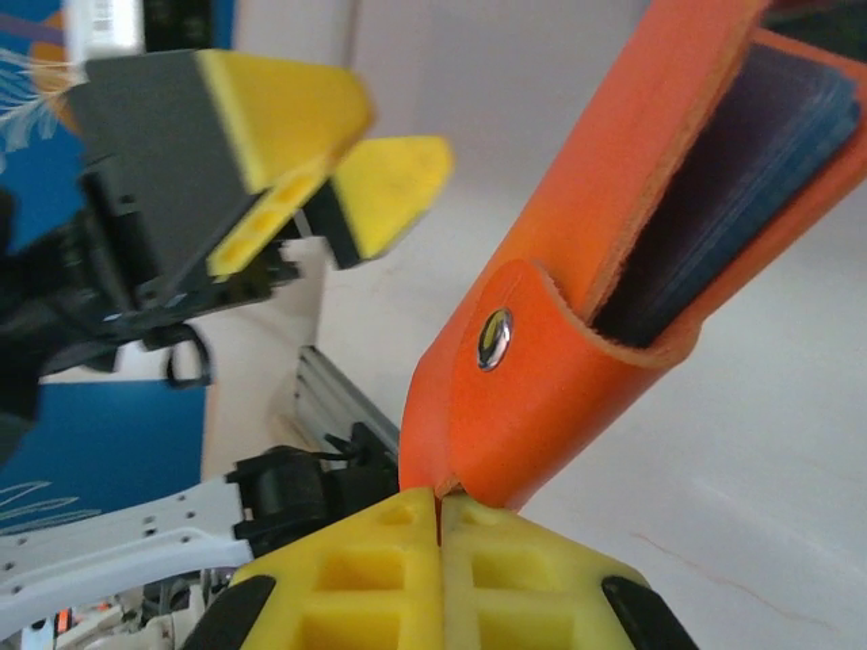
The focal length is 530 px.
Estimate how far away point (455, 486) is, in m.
0.086
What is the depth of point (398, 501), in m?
0.084
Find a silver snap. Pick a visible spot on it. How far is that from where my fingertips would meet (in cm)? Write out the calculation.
Where the fingertips would meet: pixel (438, 515), depth ≈ 9.4 cm
Silver snap: pixel (495, 337), depth ≈ 8.2 cm
Forward = object depth − fingertip depth = 8.2 − 9.4 = -1.2 cm
Right of the fingertips ≈ 0.9 cm
Down from the fingertips ≈ -3.2 cm
Distance = √(forward² + right² + down²) = √((-1.2)² + 0.9² + (-3.2)²) = 3.5 cm
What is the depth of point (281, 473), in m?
0.442
